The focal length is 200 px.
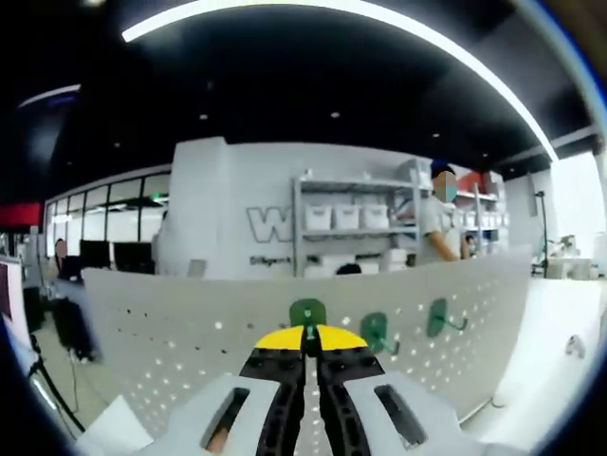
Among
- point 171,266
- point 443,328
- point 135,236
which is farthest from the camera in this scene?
point 135,236

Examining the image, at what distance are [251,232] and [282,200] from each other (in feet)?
1.88

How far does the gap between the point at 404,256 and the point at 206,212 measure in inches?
101.41

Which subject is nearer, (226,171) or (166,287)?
(166,287)

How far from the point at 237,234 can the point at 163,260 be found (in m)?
1.05

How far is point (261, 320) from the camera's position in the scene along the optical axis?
0.471ft

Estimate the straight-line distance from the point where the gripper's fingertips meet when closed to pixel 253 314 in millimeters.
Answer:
44

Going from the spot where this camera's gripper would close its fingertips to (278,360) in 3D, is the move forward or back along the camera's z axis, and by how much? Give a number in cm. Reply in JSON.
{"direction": "back", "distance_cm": 5.3}

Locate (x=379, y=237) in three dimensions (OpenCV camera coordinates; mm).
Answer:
(1049, 82, 2748)

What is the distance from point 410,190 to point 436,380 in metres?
2.79

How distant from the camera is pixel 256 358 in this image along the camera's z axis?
72 mm

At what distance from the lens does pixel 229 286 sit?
0.14m

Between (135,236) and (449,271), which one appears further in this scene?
(135,236)

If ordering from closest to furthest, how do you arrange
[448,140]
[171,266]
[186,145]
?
[171,266]
[186,145]
[448,140]

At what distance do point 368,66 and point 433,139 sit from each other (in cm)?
174.0

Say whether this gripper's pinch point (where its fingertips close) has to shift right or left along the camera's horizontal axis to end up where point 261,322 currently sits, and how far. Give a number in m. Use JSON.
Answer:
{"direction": "left", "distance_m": 0.032}

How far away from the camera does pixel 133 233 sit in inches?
105.58

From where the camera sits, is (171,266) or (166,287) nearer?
(166,287)

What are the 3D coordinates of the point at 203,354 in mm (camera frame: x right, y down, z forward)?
(-90, 107, 136)

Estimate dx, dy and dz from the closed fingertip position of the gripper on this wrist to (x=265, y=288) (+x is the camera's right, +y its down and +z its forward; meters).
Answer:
(-0.028, -0.008, 0.021)

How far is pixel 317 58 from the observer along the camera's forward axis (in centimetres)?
150.9

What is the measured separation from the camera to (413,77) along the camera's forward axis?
1.62m

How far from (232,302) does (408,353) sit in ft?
0.57

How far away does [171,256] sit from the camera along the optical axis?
210.2 cm

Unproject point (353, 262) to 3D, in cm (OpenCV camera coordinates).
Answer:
(59.7, 38.6, 249.6)

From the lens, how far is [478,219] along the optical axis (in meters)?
2.43

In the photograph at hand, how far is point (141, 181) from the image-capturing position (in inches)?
108.00
